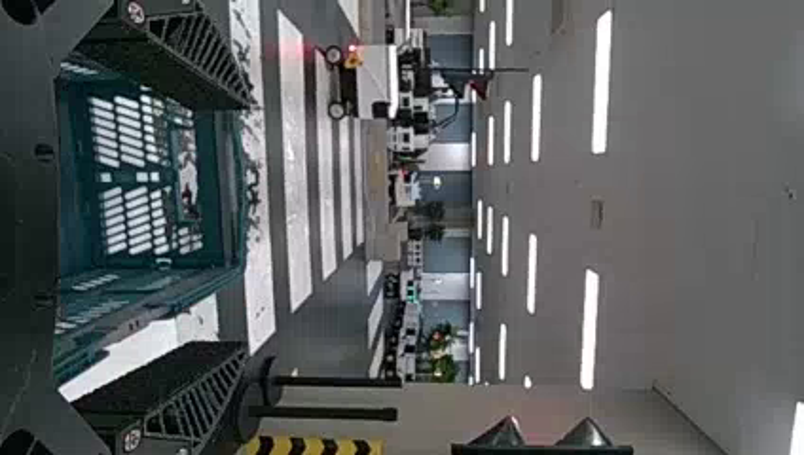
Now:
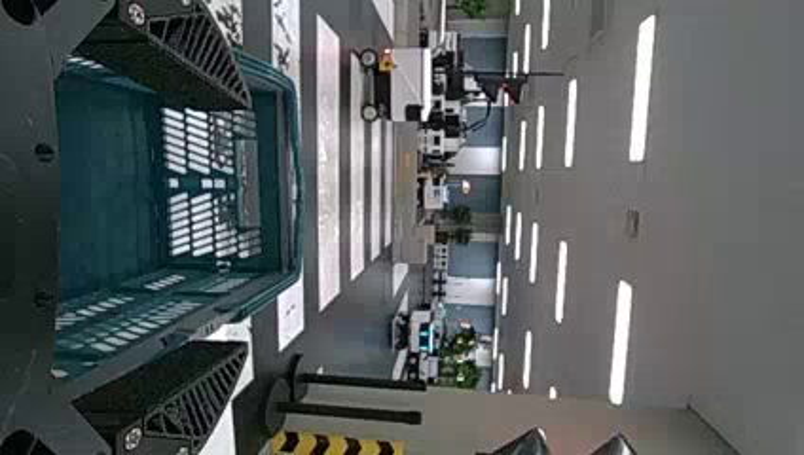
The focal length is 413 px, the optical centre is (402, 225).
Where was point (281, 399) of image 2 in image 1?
[254, 403]
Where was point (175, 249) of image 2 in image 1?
[110, 247]
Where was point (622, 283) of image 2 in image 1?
[590, 271]
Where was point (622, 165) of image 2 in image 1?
[586, 157]
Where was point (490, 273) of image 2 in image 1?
[464, 268]
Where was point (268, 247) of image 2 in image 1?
[209, 241]
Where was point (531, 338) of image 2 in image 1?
[506, 330]
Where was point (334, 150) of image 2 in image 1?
[301, 149]
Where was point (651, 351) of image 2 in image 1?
[618, 336]
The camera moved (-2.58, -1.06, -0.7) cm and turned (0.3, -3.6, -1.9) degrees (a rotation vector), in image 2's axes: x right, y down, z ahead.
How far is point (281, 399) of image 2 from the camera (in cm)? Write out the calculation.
Match in image 1: (254, 403)
Lens distortion: small
Corrected for the turn = (254, 403) rotated by (-0.3, 3.6, 1.9) degrees = (277, 397)
Shift in x = 277 - 281 = -4 px, too small to triangulate
Estimated depth ~ 246.5 cm
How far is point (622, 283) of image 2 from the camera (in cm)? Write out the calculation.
Match in image 1: (590, 271)
Lens distortion: small
Corrected for the turn = (590, 271) rotated by (-0.3, 3.6, 1.9) degrees = (621, 282)
Shift in x = 621 - 622 = -1 px, too small to triangulate
Estimated depth ~ 393.4 cm
